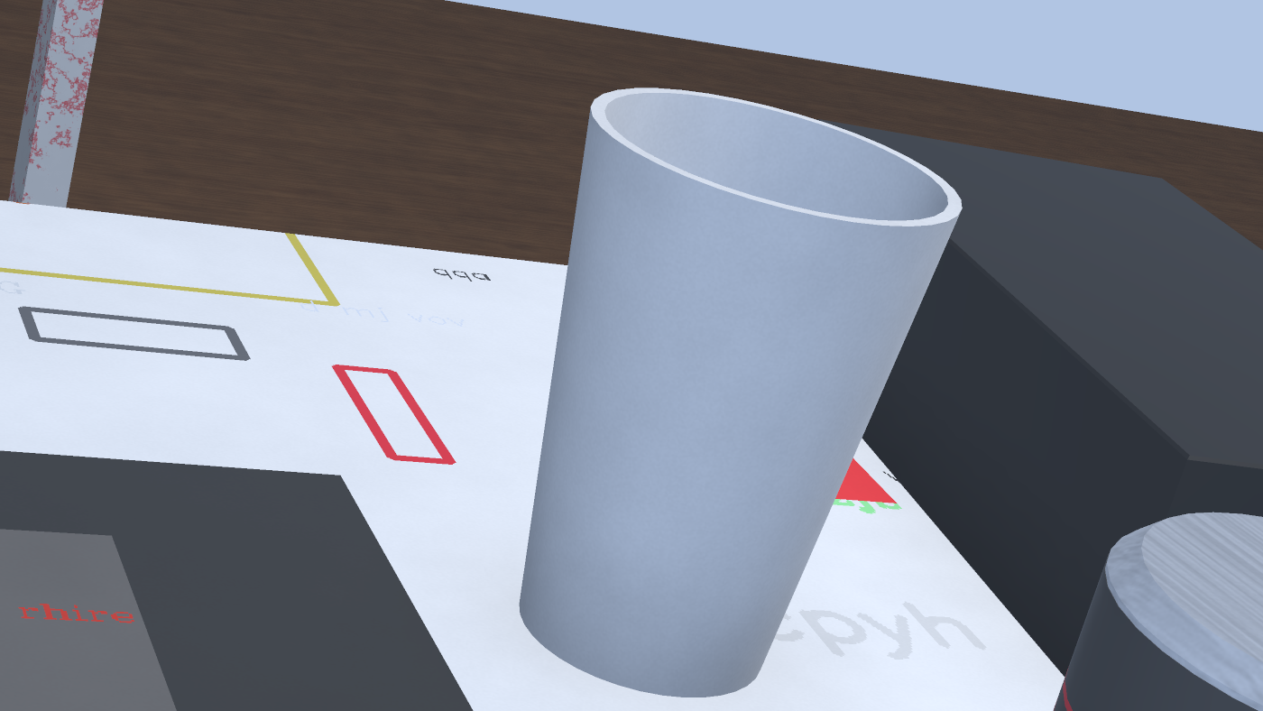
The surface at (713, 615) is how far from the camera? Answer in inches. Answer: 20.4 in
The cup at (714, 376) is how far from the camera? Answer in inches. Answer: 19.3 in
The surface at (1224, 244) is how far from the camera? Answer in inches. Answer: 29.1 in
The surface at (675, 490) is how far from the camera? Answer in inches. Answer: 19.8 in
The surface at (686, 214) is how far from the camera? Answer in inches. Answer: 18.9 in
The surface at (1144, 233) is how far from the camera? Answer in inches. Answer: 28.6 in
